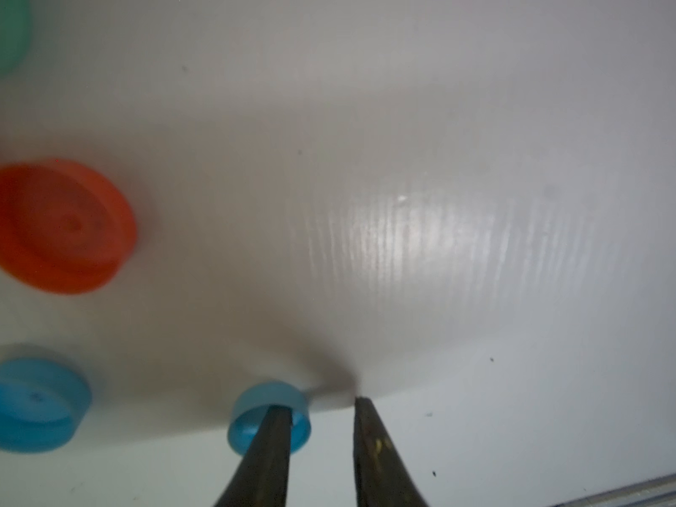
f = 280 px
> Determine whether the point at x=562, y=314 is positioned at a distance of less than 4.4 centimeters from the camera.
no
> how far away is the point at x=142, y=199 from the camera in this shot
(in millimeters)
It's about 60 millimeters away.
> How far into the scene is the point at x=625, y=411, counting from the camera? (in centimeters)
I'd estimate 13.6 centimeters.
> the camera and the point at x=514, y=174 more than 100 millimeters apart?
no
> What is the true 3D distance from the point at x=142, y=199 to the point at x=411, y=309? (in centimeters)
Roughly 7.6 centimeters.
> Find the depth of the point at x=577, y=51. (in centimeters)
Its depth is about 6.5 centimeters.
